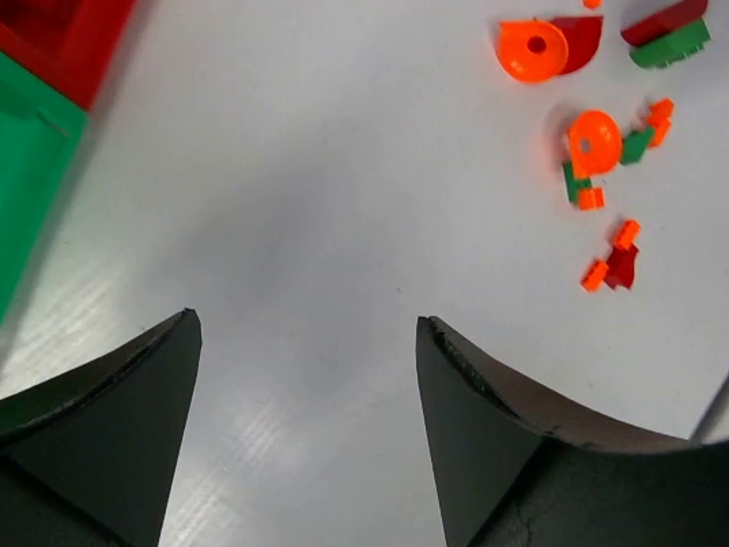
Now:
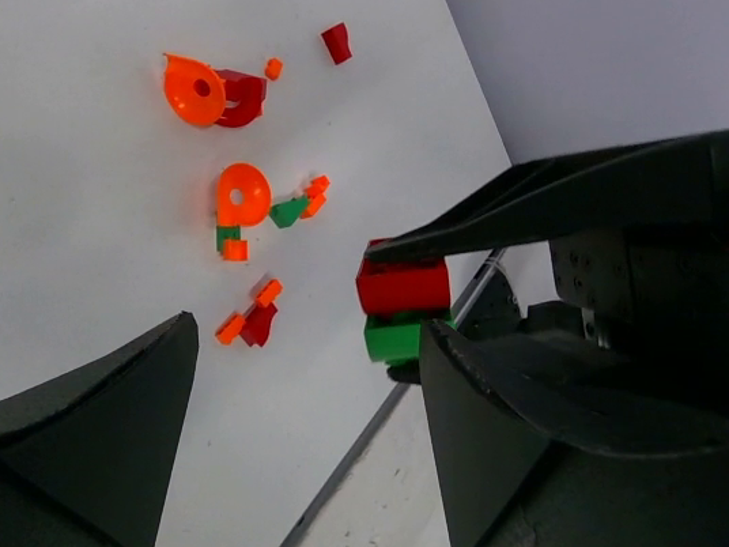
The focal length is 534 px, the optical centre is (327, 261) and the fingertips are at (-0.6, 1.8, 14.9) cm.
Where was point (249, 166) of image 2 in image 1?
[597, 113]
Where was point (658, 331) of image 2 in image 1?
out of view
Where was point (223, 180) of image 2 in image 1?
[571, 132]
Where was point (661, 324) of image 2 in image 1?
out of view
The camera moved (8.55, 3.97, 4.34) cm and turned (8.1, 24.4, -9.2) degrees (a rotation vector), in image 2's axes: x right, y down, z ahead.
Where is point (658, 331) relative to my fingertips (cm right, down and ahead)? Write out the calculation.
Same point in image 1: out of view, so can't triangulate
Estimated depth ≈ 17.2 cm
Right of the camera = (x - centre x) · depth / focal length = (658 - 327) · 17.2 / 534 = 10.7 cm
Down from the camera = (y - centre y) · depth / focal length = (331 - 261) · 17.2 / 534 = 2.3 cm
From the fingertips = (right, down, depth) - fingertips = (10.7, 2.3, 17.2) - (-0.6, 1.8, 14.9) = (11.3, 0.5, 2.3) cm
Between the fingers? no
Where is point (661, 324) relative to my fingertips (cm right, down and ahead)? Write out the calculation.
Same point in image 1: out of view, so can't triangulate
Estimated depth ≈ 17.1 cm
Right of the camera = (x - centre x) · depth / focal length = (661 - 327) · 17.1 / 534 = 10.7 cm
Down from the camera = (y - centre y) · depth / focal length = (324 - 261) · 17.1 / 534 = 2.0 cm
From the fingertips = (right, down, depth) - fingertips = (10.7, 2.0, 17.1) - (-0.6, 1.8, 14.9) = (11.3, 0.2, 2.2) cm
Between the fingers? no
